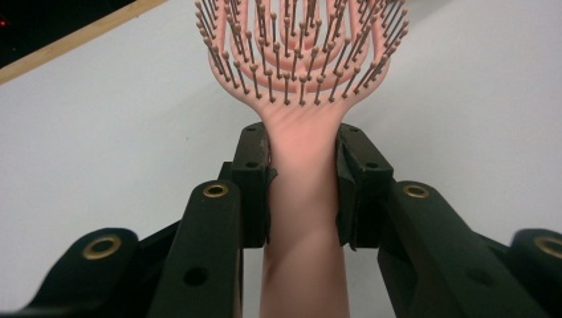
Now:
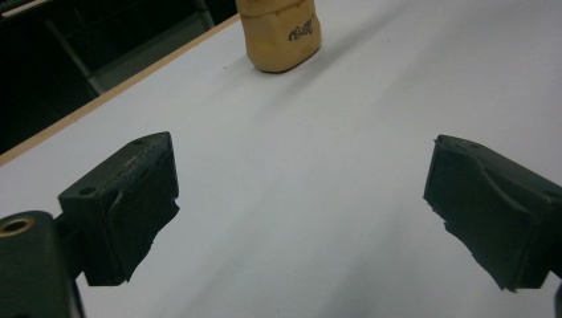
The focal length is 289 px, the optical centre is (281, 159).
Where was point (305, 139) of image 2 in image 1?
[403, 98]
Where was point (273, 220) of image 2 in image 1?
hidden
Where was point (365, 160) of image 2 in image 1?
[474, 142]
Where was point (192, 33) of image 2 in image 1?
out of view
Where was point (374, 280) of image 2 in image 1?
hidden
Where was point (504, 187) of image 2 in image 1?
on the gripper
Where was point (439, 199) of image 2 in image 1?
on the gripper
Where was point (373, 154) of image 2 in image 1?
[486, 136]
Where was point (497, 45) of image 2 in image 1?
out of view
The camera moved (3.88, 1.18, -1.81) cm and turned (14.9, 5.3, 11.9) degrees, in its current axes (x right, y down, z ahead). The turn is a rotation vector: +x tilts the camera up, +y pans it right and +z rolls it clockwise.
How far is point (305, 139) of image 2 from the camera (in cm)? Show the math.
Match in image 1: (403, 98)
Lens distortion: small
Without the rotation = (403, 98) rotated by (-14.9, -5.3, -11.9) degrees = (363, 155)
Disparity in x = 363 - 305 = 58 px
Pixels from centre = 363 - 281 = 82 px
Depth = (focal length * move right - pixels from centre * move ahead) / disparity = (289 * 3.88 - 82 * (-1.81)) / 58 = (1121.32 - (-148.42)) / 58 = 1269.74 / 58 = 21.9 cm
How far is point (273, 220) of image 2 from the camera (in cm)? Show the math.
Match in image 1: hidden, so can't triangulate
Estimated depth ~ 17.3 cm
